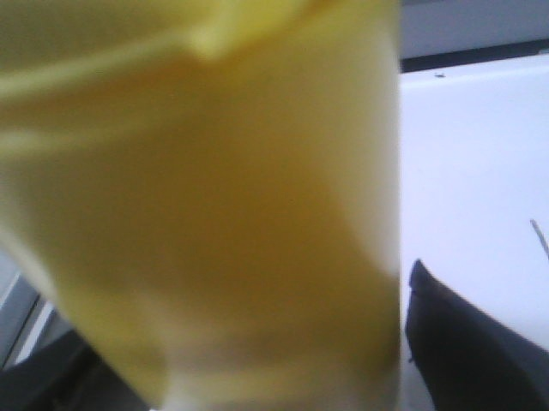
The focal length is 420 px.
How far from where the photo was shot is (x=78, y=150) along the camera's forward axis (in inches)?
4.77

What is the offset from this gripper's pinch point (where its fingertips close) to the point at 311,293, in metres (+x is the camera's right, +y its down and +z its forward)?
(0.007, -0.007, -0.010)

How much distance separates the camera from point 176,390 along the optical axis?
0.098 meters

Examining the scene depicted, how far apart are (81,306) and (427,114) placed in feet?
0.758

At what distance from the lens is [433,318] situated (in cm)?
9.8

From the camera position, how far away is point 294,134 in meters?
0.118

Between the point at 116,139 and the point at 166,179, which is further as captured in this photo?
the point at 116,139

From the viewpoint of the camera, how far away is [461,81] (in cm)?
28.4

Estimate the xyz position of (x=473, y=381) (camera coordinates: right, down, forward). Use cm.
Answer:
(3.8, 3.5, 8.1)

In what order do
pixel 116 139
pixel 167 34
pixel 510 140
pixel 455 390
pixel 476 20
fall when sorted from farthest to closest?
pixel 476 20 > pixel 510 140 > pixel 167 34 > pixel 116 139 > pixel 455 390

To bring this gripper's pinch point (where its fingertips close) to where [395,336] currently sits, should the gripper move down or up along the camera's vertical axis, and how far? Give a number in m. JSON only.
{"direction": "down", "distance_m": 0.019}

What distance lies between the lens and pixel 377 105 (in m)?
0.234

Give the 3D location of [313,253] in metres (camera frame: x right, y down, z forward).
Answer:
(0.011, 0.015, 0.111)

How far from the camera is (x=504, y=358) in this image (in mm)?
74

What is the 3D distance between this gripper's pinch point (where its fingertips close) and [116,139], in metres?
0.067

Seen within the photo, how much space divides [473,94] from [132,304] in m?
0.253

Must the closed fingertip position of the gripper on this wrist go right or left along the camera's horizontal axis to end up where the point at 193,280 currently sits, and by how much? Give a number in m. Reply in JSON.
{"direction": "left", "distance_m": 0.020}

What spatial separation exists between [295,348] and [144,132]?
0.215 ft

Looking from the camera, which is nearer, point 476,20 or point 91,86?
point 91,86

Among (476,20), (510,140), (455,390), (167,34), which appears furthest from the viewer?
(476,20)

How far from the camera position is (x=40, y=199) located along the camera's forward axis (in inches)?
4.41

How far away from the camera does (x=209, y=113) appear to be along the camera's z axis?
10.8 cm

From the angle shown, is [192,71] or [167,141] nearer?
[167,141]

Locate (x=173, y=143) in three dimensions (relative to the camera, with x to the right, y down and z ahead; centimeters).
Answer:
(-2.4, -1.3, 10.2)

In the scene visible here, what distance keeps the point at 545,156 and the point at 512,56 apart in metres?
0.110

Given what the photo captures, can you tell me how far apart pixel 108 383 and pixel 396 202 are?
0.530 ft
